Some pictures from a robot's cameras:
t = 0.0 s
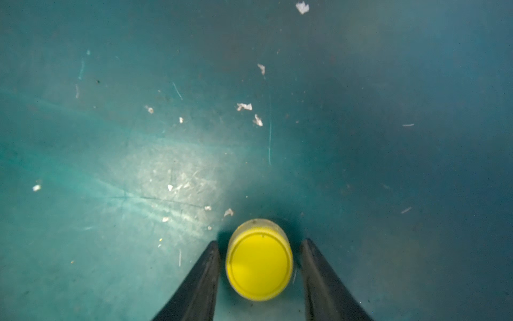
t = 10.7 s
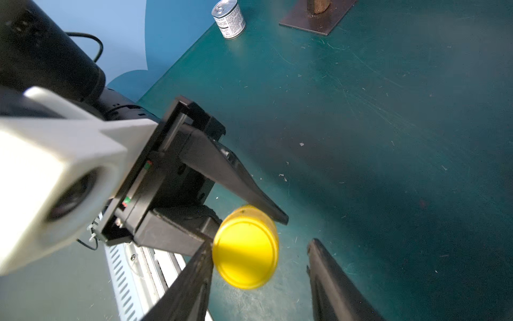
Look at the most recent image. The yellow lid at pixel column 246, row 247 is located 14 millimetres from the end effector's fingertips.
